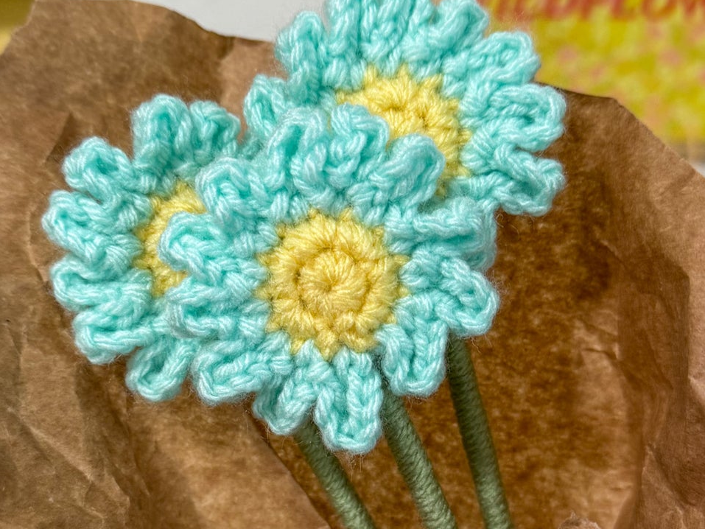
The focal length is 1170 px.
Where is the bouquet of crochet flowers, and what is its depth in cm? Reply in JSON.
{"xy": [334, 270], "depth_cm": 29.8}
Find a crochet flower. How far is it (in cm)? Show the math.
Position in the image: (328, 275)
Edges: (231, 399), (421, 135)
Span in the image = √((421 − 231)² + (399 − 135)²) = 325 px
Physical span ≈ 8.3 cm
Depth = focal length × physical span ÷ span in the image = 1170 × 8.3 ÷ 325 = 29.9 cm
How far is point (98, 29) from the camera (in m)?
0.342
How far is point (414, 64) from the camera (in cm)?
31.1
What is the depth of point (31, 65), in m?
0.337
